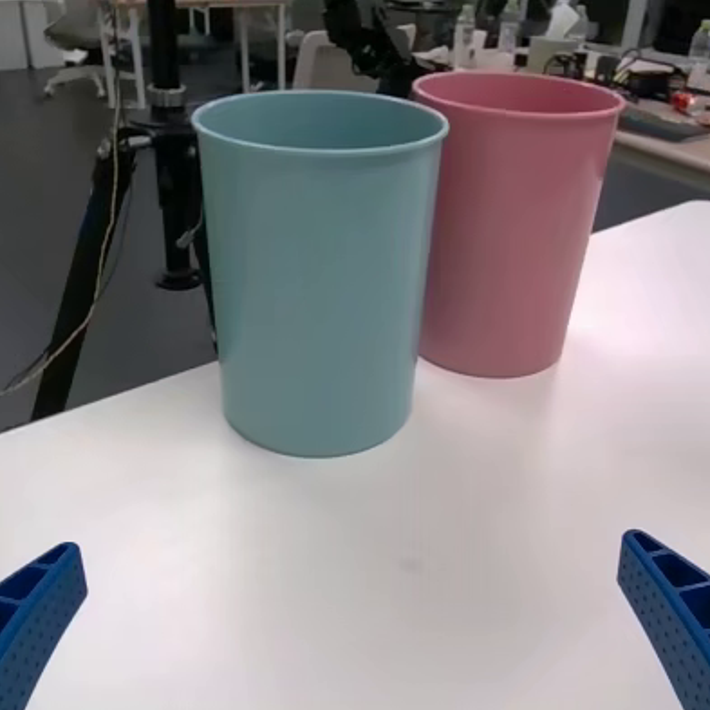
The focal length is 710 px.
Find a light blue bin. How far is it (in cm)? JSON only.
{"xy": [315, 284], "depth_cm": 43.4}
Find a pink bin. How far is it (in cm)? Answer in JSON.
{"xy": [513, 230], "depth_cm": 53.4}
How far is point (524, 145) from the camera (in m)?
0.497
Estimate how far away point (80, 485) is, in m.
0.477
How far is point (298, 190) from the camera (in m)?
0.399
